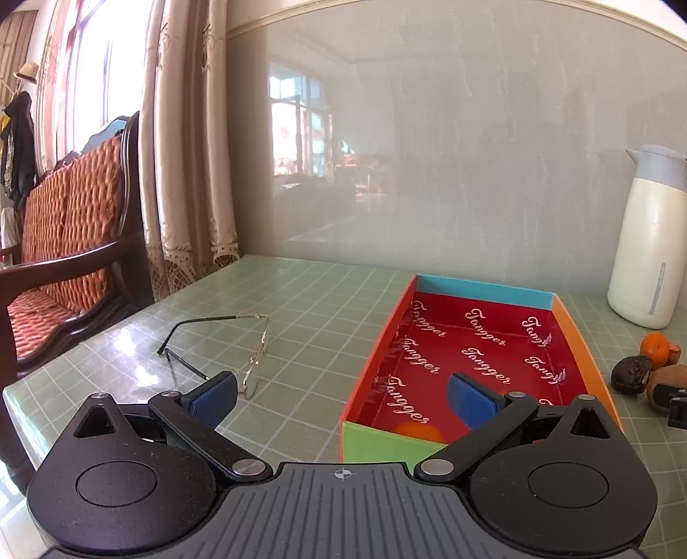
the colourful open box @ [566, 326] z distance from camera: 24.1 cm
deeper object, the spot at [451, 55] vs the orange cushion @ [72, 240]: the orange cushion @ [72, 240]
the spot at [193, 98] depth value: 50.8 cm
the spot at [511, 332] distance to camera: 32.0 cm
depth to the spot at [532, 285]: 48.1 cm
